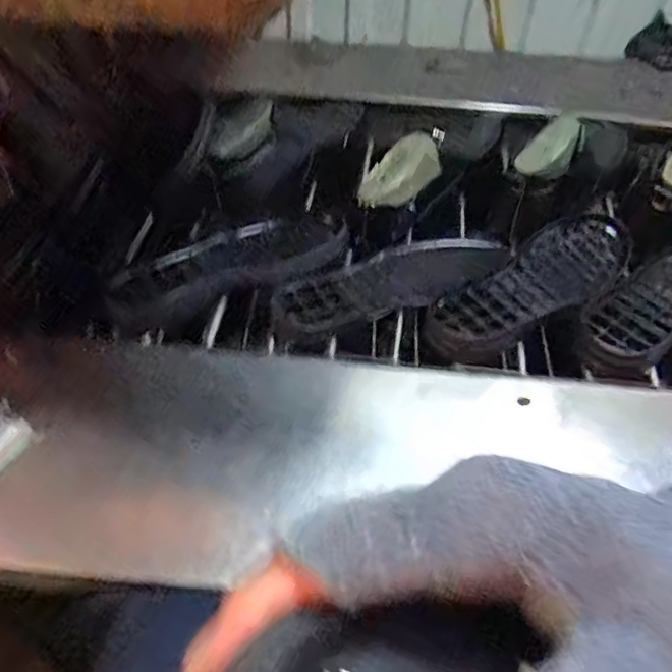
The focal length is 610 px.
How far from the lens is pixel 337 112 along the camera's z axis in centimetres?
85.7

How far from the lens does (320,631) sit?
0.455 ft

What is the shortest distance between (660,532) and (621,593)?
0.025 m

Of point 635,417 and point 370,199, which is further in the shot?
point 370,199

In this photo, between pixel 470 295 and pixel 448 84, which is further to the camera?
pixel 448 84

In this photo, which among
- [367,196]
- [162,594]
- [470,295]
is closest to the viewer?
[162,594]

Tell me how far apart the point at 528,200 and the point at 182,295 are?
0.419 metres

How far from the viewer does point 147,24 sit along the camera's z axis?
33.1 cm

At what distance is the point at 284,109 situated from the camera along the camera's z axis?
77.0 cm

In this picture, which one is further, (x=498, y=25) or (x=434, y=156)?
(x=498, y=25)

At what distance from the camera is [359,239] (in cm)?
74.3

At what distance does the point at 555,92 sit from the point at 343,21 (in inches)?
15.16

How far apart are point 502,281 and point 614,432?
201mm

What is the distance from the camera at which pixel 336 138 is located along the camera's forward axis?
85.3 cm

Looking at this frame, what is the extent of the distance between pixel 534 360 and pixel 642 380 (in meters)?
0.107

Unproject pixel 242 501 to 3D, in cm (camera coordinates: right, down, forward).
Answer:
(-7.7, 13.7, 50.4)

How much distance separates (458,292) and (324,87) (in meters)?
0.538

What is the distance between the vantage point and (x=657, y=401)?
55.0 centimetres

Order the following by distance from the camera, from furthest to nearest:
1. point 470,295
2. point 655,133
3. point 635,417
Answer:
point 655,133, point 470,295, point 635,417

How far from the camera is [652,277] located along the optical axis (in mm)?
670

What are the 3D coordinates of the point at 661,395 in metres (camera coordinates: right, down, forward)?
(0.295, 0.054, 0.553)

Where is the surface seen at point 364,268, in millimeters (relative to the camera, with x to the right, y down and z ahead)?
(32, -77, 693)

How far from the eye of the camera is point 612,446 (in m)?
0.537
